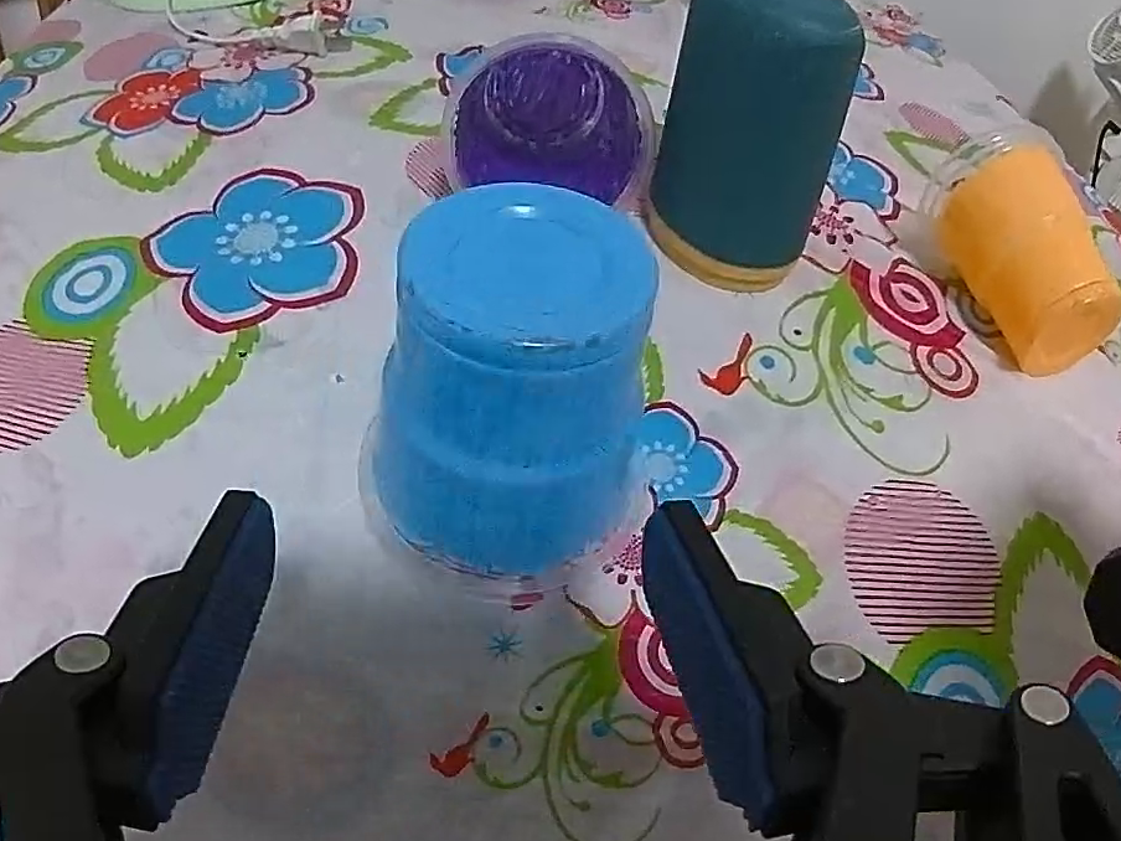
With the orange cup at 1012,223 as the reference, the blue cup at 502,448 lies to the left in the picture.
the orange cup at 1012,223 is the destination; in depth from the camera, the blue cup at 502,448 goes farther
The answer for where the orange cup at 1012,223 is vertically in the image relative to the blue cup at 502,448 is up.
